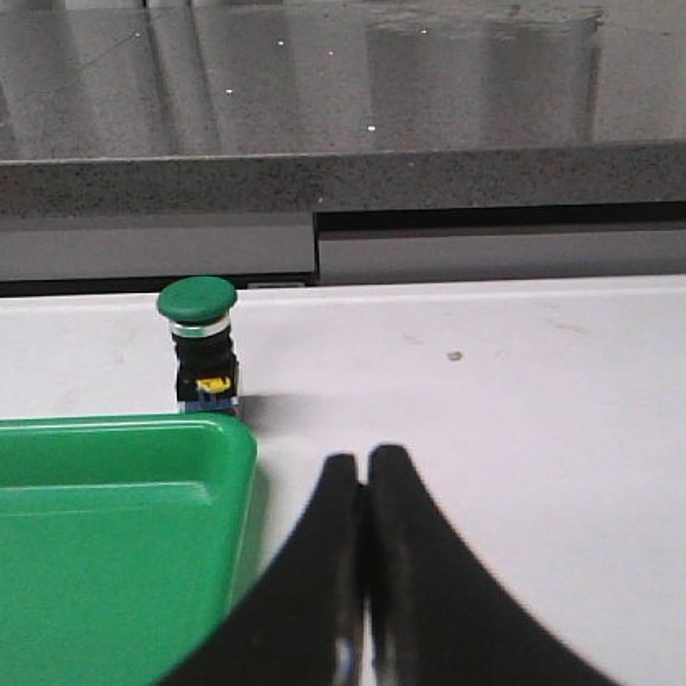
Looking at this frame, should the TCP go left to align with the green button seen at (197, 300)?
Yes.
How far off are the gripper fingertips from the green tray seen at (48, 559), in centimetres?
Looks like 28.2 cm.
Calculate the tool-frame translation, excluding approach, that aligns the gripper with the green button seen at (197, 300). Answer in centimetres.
Move the gripper 8.3 cm left and 7.0 cm down.
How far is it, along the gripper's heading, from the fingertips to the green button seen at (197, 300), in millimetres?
That'd be 264 mm.
